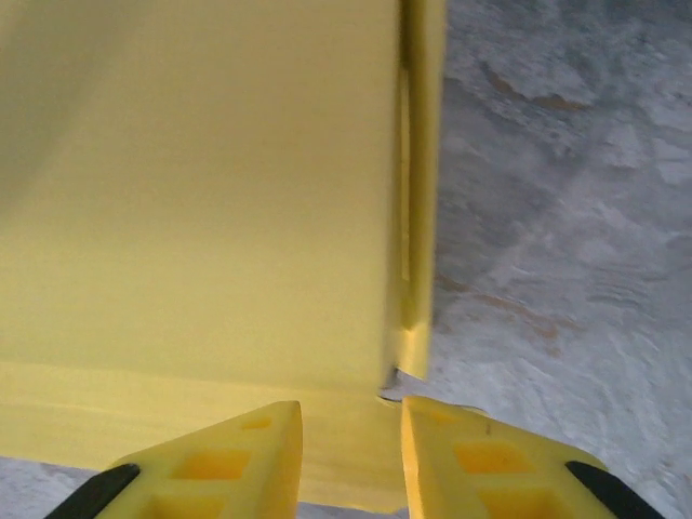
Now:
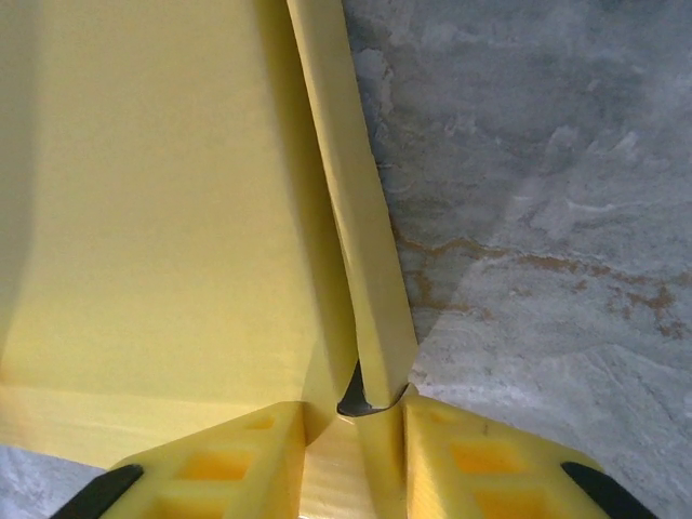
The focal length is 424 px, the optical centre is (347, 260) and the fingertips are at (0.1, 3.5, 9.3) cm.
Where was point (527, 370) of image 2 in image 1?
[465, 371]
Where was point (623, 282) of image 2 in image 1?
[532, 319]
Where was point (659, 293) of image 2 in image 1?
[550, 328]
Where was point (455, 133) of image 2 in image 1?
[452, 206]
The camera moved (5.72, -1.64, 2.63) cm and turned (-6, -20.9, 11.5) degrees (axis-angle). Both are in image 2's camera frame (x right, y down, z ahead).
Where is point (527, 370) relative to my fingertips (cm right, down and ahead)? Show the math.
In image 1: (465, 371)
Lens distortion: small
Corrected for the turn = (465, 371) rotated by (6, 20.9, -11.5) degrees = (675, 294)
Parallax in x = 675 - 527 = 148 px
Pixels from centre = 675 - 347 = 328 px
Depth = (focal length · move right - pixels from centre · move ahead) / parallax = (424 · 5.72 - 328 · 2.63) / 148 = (2425.28 - 862.64) / 148 = 1562.64 / 148 = 10.6 cm
Right of the camera = (x - centre x) · depth / focal length = (527 - 347) · 10.6 / 424 = 4.5 cm
Down from the camera = (y - centre y) · depth / focal length = (370 - 260) · 10.6 / 424 = 2.8 cm
From the fingertips = (right, down, depth) - fingertips = (4.5, 2.8, 10.6) - (0.1, 3.5, 9.3) = (4.4, -0.7, 1.3) cm
Would closing now pinch that exact spot? maybe
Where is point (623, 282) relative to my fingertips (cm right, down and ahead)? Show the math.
In image 1: (532, 319)
Lens distortion: small
Corrected for the turn = (532, 319) rotated by (6, 20.9, -11.5) degrees = (767, 217)
Parallax in x = 767 - 623 = 144 px
Pixels from centre = 767 - 347 = 420 px
Depth = (focal length · move right - pixels from centre · move ahead) / parallax = (424 · 5.72 - 420 · 2.63) / 144 = (2425.28 - 1104.6) / 144 = 1320.68 / 144 = 9.2 cm
Right of the camera = (x - centre x) · depth / focal length = (623 - 347) · 9.2 / 424 = 6.0 cm
Down from the camera = (y - centre y) · depth / focal length = (282 - 260) · 9.2 / 424 = 0.5 cm
From the fingertips = (right, down, depth) - fingertips = (6.0, 0.5, 9.2) - (0.1, 3.5, 9.3) = (5.9, -3.0, -0.1) cm
Would closing now pinch that exact spot? no
